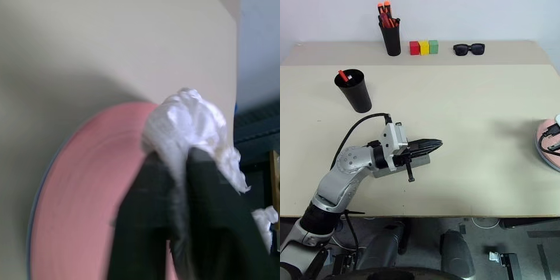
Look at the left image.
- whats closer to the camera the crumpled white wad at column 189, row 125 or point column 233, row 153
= crumpled white wad at column 189, row 125
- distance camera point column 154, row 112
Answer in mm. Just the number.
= 93
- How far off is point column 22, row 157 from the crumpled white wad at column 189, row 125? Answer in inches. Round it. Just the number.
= 5
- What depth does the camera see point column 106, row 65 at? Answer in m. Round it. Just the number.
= 0.23
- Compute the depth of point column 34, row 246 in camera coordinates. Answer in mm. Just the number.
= 128
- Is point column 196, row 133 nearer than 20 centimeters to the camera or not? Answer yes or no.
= Yes
